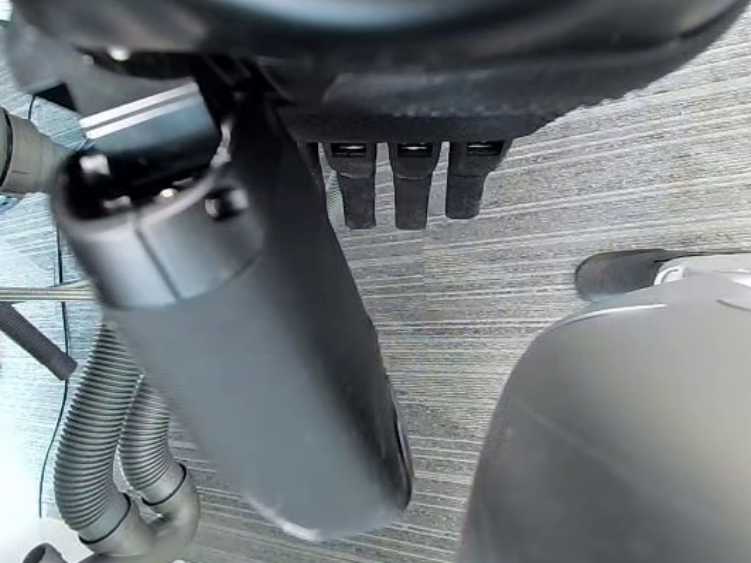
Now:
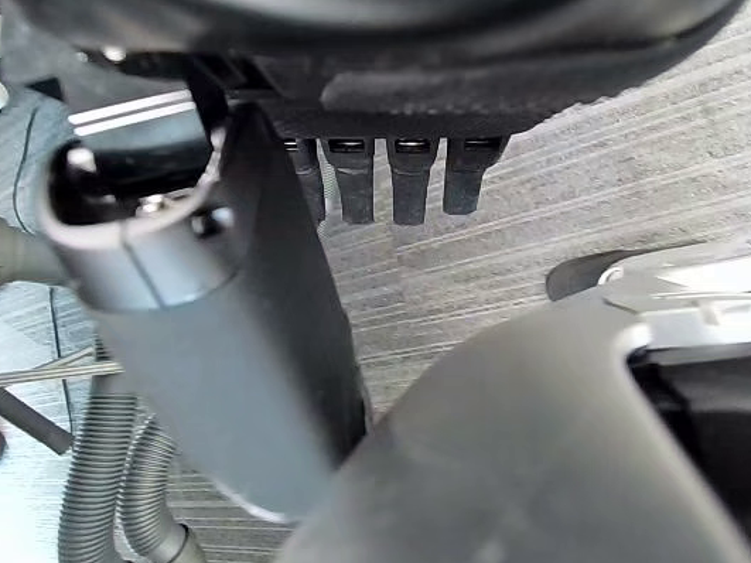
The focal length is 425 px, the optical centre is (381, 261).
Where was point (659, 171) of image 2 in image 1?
[714, 173]
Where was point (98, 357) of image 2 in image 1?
hidden
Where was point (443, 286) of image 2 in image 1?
[466, 263]
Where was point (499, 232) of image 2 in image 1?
[533, 215]
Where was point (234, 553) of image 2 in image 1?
[218, 498]
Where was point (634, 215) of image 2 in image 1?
[679, 216]
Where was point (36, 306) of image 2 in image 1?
[41, 229]
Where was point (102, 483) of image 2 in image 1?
[105, 415]
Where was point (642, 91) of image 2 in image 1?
[711, 85]
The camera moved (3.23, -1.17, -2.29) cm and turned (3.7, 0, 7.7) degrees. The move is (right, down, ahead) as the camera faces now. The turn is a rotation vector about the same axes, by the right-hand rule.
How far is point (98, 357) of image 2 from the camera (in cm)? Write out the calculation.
Match in image 1: hidden, so can't triangulate
Depth by eye ≈ 39.5 cm
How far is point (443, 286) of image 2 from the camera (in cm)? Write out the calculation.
Match in image 1: (466, 263)
Lens distortion: small
Corrected for the turn = (466, 263) rotated by (-3.7, 0, -7.7) degrees = (467, 279)
Shift in x = 467 - 443 = 24 px
Pixels from centre = 467 - 381 = 86 px
Depth = (focal length · move right - pixels from centre · move ahead) / shift = (425 · 3.23 - 86 · (-2.29)) / 24 = (1372.75 - (-196.94)) / 24 = 1569.69 / 24 = 65.4 cm
